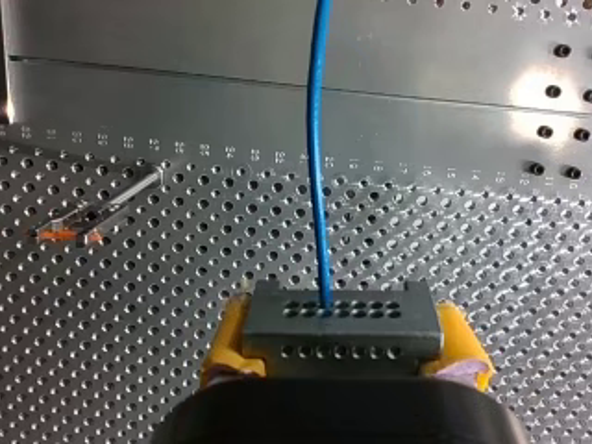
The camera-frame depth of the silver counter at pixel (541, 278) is 46.7cm.
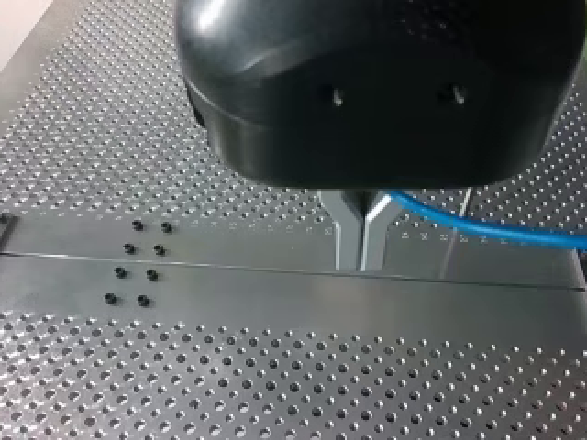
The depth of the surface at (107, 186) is 62.6cm.
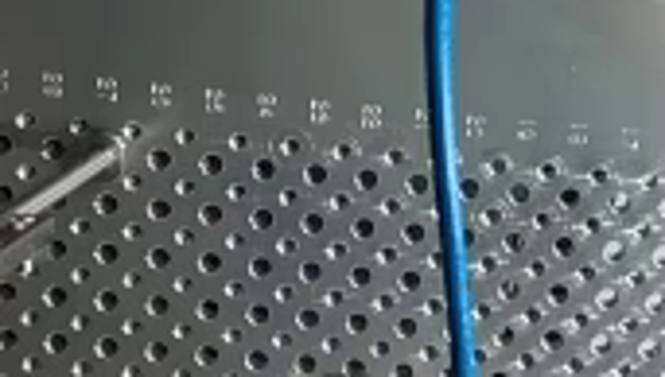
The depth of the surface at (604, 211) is 45.1cm.
